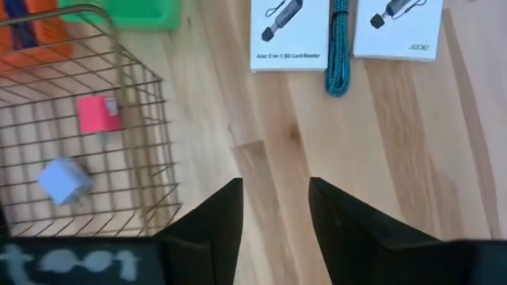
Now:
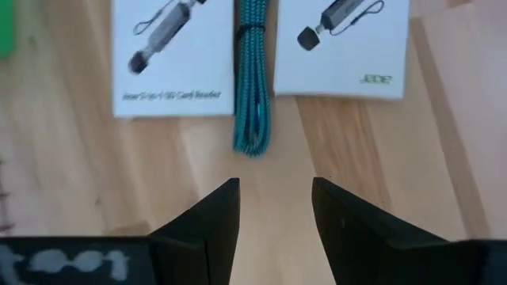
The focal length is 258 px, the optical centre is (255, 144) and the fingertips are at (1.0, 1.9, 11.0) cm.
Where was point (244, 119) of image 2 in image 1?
[333, 72]
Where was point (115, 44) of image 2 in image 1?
[252, 22]
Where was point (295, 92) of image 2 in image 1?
[367, 55]
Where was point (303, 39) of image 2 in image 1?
[374, 22]
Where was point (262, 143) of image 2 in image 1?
[344, 89]
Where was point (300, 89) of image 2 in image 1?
[370, 53]
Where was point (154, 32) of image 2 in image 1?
[279, 15]
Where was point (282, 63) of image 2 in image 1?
[359, 37]
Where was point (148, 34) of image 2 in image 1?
[275, 16]
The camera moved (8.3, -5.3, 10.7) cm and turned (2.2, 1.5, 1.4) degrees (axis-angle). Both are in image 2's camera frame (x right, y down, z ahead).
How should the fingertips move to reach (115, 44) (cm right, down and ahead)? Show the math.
Same point in image 1: (252, 22)
Lens distortion: small
Corrected for the turn = (252, 22) rotated by (-2.2, -1.5, -1.4) degrees = (243, 34)
Parallax in x = 243 − 115 = 128 px
Pixels from centre = 243 − 255 = -12 px
Depth = (focal length × move right − pixels from centre × move ahead) ÷ parallax = (258 × 8.3 − (-12) × 10.7) ÷ 128 = (2141.4 − (-128.4)) ÷ 128 = 2269.8 ÷ 128 = 17.7 cm
Right of the camera ≈ -9.8 cm
Down from the camera ≈ -7.0 cm
Offset = (right, down, depth) − fingertips = (-9.8, -7.0, 17.7) − (1.0, 1.9, 11.0) = (-10.8, -8.9, 6.7) cm
Between the fingers? no
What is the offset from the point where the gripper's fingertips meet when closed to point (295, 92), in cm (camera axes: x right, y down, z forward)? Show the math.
Same point in image 1: (367, 55)
Lens distortion: small
Corrected for the turn = (367, 55) rotated by (-2.2, -1.5, -1.4) degrees = (356, 64)
Parallax in x = 356 − 295 = 61 px
Pixels from centre = 356 − 255 = 101 px
Depth = (focal length × move right − pixels from centre × move ahead) ÷ parallax = (258 × 8.3 − 101 × 10.7) ÷ 61 = (2141.4 − 1080.7) ÷ 61 = 1060.7 ÷ 61 = 17.4 cm
Right of the camera = (x − centre x) × depth ÷ focal length = (295 − 255) × 17.4 ÷ 258 = 2.7 cm
Down from the camera = (y − centre y) × depth ÷ focal length = (92 − 144) × 17.4 ÷ 258 = -3.5 cm
Offset = (right, down, depth) − fingertips = (2.7, -3.5, 17.4) − (1.0, 1.9, 11.0) = (1.7, -5.4, 6.4) cm
Between the fingers? no
